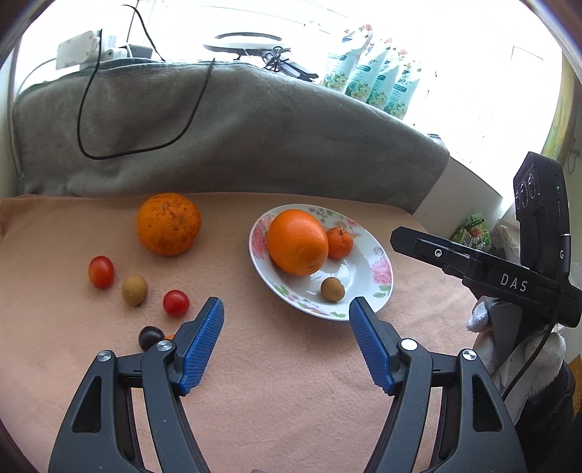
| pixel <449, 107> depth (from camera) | 41.2in |
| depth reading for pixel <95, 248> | 7.5in |
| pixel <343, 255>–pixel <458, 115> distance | 68.8in |
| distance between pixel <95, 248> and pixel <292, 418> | 10.6in |
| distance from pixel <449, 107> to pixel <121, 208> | 71.9in |
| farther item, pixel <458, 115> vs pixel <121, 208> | Pixel <458, 115> |
